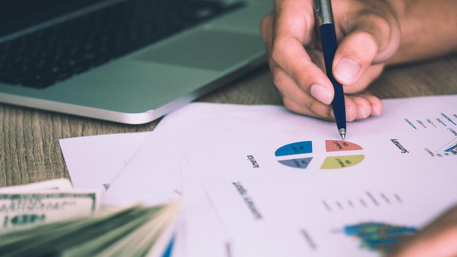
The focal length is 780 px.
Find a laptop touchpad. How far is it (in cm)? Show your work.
Position in the image: (205, 49)
Edges: (136, 55), (263, 44)
Span in the image = √((263 − 136)² + (55 − 44)²) = 127 px
Real span ≈ 9.5 cm
Distance = focal length × real span ÷ span in the image = 780 × 9.5 ÷ 127 = 58.3 cm
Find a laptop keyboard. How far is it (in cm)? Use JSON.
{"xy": [84, 40], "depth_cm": 59.6}
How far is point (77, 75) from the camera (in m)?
0.534
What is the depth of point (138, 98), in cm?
50.5
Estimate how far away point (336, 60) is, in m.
0.487
